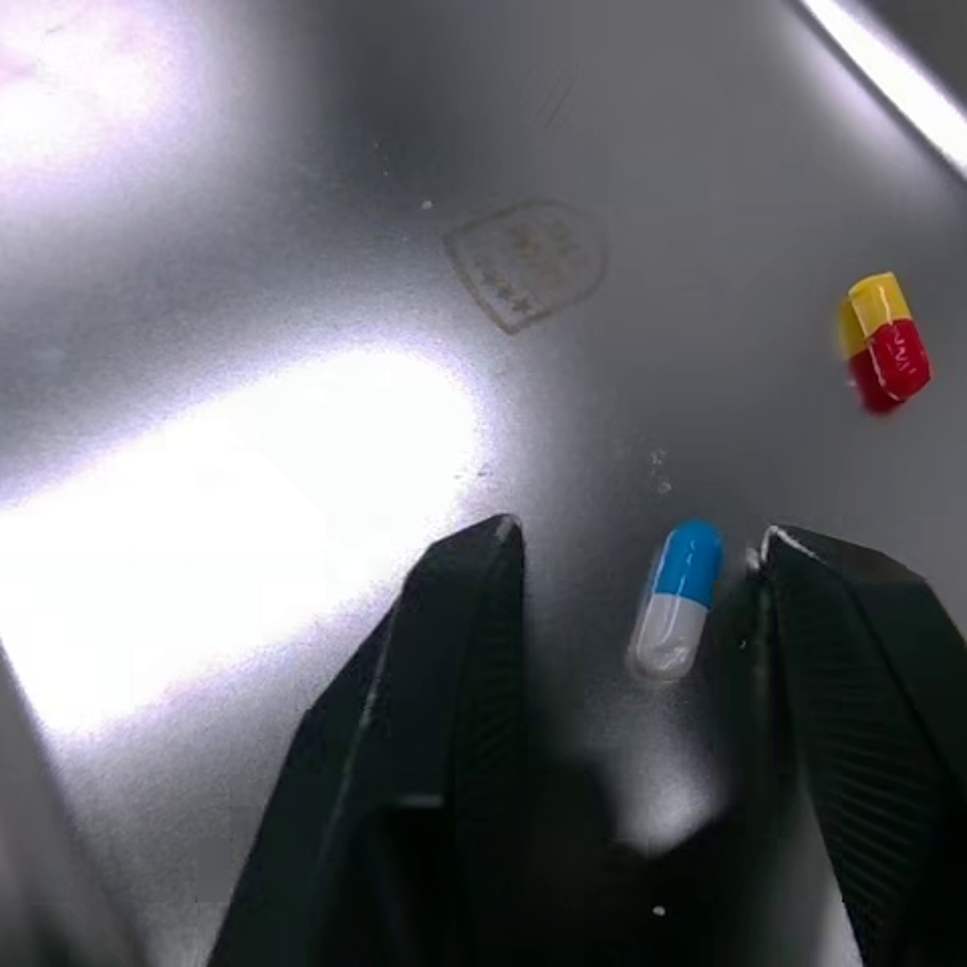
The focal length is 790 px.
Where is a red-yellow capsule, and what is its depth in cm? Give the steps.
Location: (877, 301)
Edge pixels: (869, 276), (912, 394)
Size in pixels = √((912 - 869)² + (394 - 276)²) = 126 px
Physical size ≈ 1.9 cm
Distance = focal length × physical size / size in pixels = 790 × 1.9 / 126 = 11.9 cm
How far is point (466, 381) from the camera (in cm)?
11.0
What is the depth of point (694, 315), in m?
0.12
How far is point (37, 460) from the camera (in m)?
0.10
